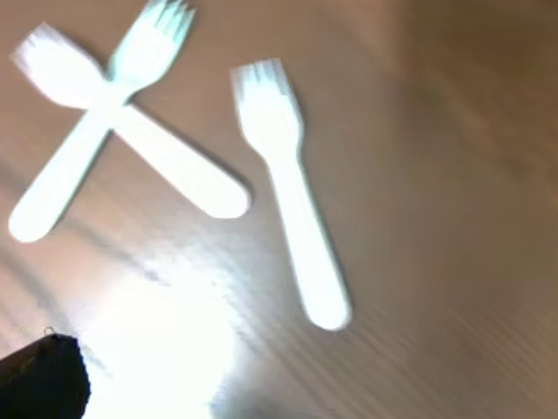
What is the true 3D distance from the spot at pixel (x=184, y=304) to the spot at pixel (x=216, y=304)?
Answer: 19 mm
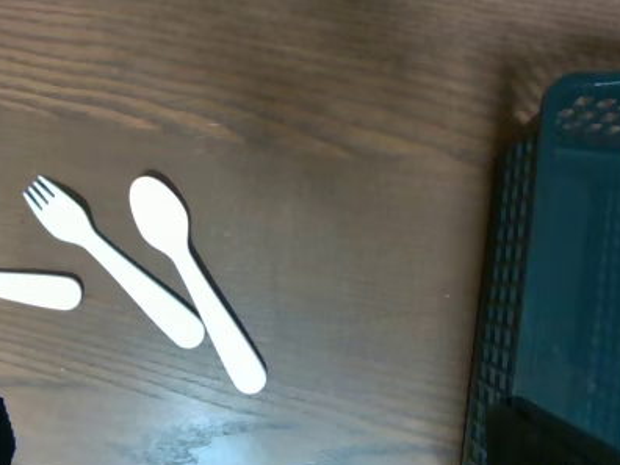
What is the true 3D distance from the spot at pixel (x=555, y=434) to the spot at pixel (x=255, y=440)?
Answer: 287 mm
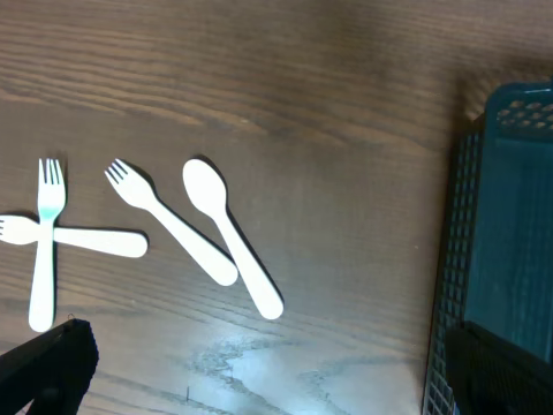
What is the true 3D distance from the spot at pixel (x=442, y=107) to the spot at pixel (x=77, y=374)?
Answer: 353 mm
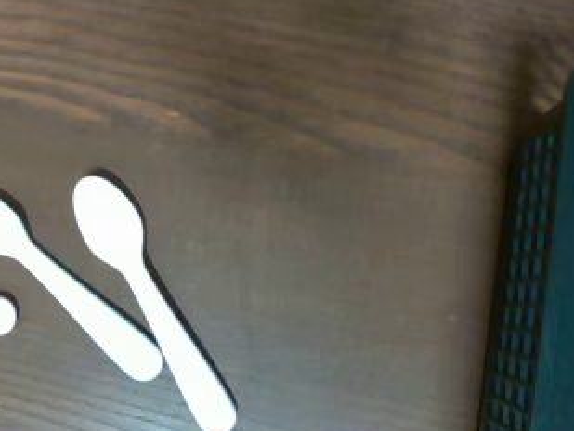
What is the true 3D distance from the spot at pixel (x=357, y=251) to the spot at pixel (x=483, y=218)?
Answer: 73 mm
